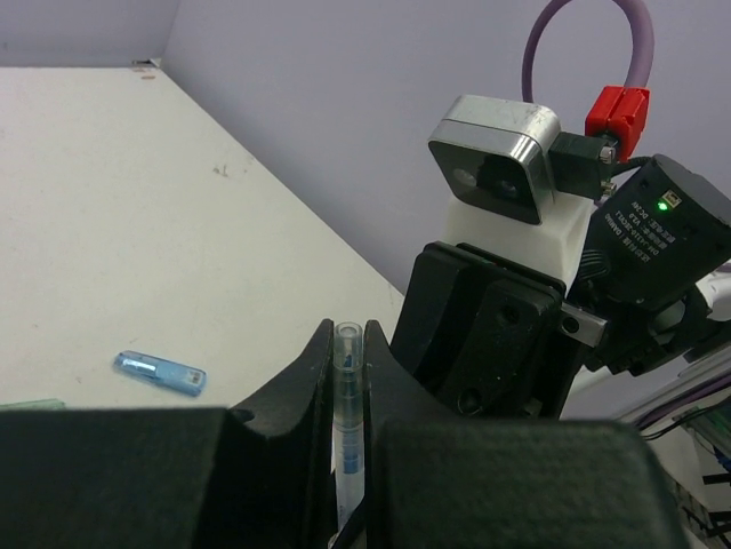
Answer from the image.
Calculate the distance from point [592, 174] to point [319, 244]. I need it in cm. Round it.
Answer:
60 cm
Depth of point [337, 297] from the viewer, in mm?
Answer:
665 mm
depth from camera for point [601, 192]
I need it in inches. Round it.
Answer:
6 in
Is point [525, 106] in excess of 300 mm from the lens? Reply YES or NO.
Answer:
NO
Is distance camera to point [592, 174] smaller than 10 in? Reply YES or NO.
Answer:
YES
